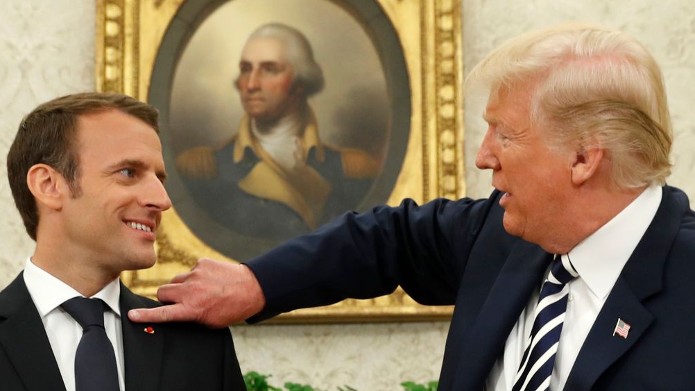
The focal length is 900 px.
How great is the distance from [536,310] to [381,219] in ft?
2.09

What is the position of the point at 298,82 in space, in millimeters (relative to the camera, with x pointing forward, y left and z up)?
(3923, 212, 490)

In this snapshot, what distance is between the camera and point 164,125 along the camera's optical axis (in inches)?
153

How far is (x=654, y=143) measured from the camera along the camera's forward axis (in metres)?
2.02

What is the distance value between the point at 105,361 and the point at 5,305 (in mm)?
286

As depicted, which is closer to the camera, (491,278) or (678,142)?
(491,278)

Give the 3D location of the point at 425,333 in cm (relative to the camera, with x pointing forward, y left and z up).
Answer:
(394, -34, -60)

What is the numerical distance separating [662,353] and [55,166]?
148cm

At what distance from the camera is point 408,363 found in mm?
3928

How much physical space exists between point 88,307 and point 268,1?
2154 mm

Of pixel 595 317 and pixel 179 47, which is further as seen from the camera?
pixel 179 47

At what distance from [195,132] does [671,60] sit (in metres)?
2.13

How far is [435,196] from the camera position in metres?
3.89

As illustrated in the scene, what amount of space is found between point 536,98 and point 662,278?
1.60ft

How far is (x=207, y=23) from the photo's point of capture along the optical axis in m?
3.95

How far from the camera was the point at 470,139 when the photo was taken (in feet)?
13.2

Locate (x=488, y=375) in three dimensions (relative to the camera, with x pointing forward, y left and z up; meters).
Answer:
(2.14, -0.33, -0.42)

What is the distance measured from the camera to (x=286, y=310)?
2.54m

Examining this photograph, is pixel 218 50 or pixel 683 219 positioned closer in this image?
pixel 683 219

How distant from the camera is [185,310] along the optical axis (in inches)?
90.1

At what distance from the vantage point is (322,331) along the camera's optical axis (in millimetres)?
3916
